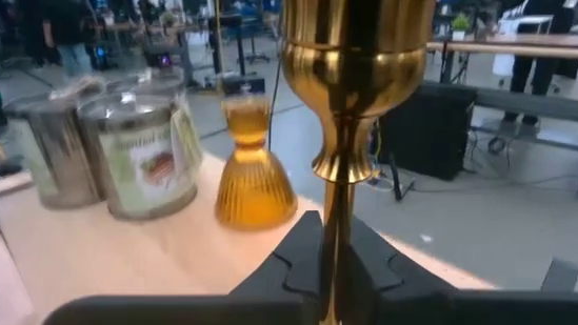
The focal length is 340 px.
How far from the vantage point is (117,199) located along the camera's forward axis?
0.27 m

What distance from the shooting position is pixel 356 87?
7.2cm

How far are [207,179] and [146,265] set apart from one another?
12.3cm

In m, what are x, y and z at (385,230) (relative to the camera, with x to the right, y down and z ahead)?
(0.525, 0.370, 1.834)

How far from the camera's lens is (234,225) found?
26.5 cm

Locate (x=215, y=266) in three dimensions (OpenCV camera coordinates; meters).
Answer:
(-0.049, 0.070, 0.228)

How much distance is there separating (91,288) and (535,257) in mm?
1933

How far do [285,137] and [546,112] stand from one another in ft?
6.40

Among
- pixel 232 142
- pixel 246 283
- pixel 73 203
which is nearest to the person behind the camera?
pixel 246 283

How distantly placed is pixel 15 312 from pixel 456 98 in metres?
2.21

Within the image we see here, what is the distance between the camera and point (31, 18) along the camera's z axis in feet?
16.75

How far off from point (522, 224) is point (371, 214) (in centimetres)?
80.8

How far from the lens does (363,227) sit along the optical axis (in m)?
0.09

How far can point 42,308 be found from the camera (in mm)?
201

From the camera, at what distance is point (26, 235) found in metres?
0.27

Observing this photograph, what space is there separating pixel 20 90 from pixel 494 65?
603.8 centimetres

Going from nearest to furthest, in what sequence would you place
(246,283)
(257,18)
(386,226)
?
1. (246,283)
2. (386,226)
3. (257,18)

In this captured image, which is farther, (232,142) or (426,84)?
(232,142)

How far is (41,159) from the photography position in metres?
0.28

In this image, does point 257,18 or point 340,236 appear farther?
point 257,18

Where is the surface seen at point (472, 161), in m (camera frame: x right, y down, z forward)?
(1.359, -0.008, 2.500)

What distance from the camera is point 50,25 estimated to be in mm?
5171

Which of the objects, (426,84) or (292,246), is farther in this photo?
(426,84)
